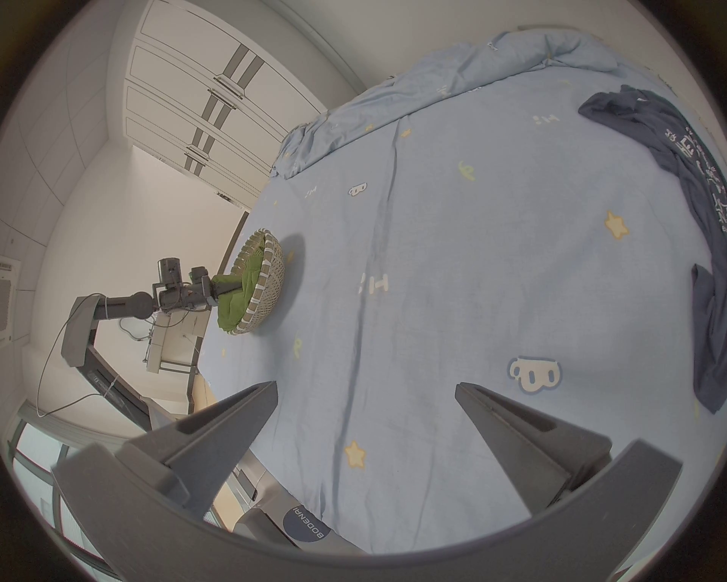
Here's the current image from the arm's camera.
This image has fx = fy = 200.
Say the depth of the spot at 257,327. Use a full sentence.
The spot at 257,327 is at a depth of 467 mm.

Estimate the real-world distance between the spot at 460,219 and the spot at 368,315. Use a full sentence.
A straight line from the spot at 460,219 to the spot at 368,315 would be 185 mm long.

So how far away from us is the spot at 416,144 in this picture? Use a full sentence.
Seen from the camera, the spot at 416,144 lies at a depth of 351 mm.

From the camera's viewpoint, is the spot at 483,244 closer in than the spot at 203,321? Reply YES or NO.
YES

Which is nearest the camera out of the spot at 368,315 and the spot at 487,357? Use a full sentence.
Between the spot at 368,315 and the spot at 487,357, the one closer to the camera is the spot at 487,357.

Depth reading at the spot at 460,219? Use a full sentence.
The spot at 460,219 appears at a camera distance of 242 mm.

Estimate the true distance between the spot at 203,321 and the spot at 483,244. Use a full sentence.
The 3D distance between the spot at 203,321 and the spot at 483,244 comes to 3481 mm.

